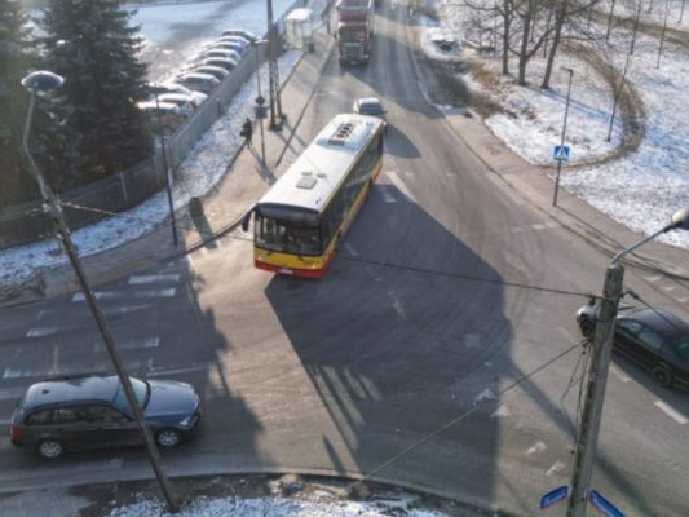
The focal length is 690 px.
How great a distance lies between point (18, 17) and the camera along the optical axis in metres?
24.1

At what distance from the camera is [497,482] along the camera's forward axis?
13.4 meters

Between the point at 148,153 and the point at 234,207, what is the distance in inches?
172

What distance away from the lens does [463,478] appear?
44.5 feet

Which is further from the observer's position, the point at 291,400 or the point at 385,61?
the point at 385,61

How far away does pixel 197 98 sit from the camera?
120ft

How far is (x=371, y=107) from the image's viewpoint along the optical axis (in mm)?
34819

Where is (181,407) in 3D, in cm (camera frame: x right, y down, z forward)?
(-341, 313, 1467)

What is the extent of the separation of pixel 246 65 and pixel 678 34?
3481 centimetres

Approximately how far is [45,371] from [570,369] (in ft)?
42.1

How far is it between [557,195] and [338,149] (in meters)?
9.37

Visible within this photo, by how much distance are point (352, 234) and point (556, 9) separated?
23933 millimetres

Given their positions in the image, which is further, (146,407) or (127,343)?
(127,343)

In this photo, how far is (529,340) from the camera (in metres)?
17.8

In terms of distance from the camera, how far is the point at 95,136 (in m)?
26.0

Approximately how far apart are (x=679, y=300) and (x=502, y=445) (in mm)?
8729

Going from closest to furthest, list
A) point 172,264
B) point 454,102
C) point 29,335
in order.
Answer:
point 29,335
point 172,264
point 454,102

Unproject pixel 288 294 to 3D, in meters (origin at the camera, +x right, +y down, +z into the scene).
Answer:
(-1.61, 1.03, 20.21)

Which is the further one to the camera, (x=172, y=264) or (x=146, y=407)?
(x=172, y=264)

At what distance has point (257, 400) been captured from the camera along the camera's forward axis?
16.0 m

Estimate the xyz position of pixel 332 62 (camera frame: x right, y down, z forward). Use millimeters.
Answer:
(-791, -13508, 47918)

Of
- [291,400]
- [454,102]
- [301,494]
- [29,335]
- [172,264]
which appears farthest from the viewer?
[454,102]

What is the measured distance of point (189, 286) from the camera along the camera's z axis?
69.2ft
